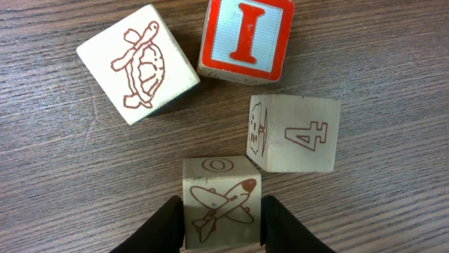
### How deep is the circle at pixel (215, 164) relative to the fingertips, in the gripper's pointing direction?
~1.4 centimeters

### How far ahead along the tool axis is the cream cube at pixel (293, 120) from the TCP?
~0.9 centimeters

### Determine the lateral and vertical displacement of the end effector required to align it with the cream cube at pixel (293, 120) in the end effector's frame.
right: 2.7 centimeters, then up: 3.6 centimeters

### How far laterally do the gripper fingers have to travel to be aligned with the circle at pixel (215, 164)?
left: 0.3 centimeters

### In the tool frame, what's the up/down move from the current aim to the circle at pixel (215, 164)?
up: 1.2 centimeters

